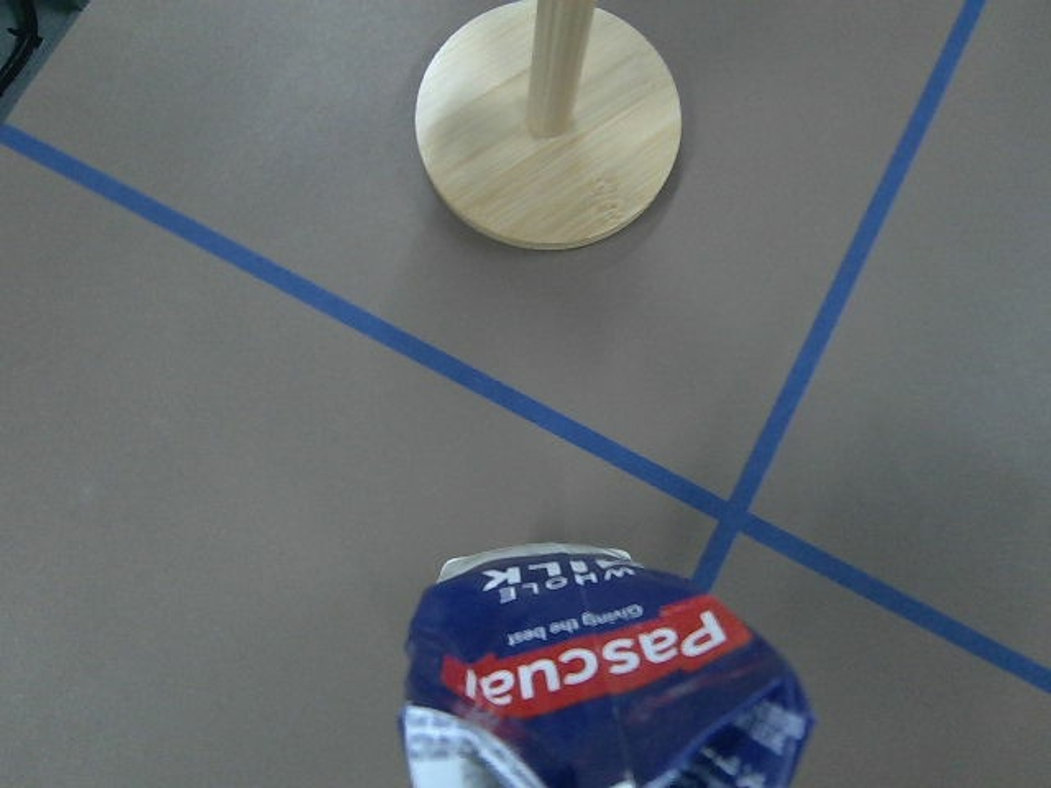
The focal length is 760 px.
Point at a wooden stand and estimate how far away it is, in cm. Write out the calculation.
Pixel: (549, 115)
Endpoints: (416, 124), (680, 124)
Size in the image = 680 - 416 = 264 px
Real size ≈ 12.6 cm
Depth = focal length · real size / size in the image = 760 · 12.6 / 264 = 36.3 cm
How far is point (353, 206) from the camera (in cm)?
36.5
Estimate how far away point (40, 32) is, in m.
0.372
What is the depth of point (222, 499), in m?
0.339
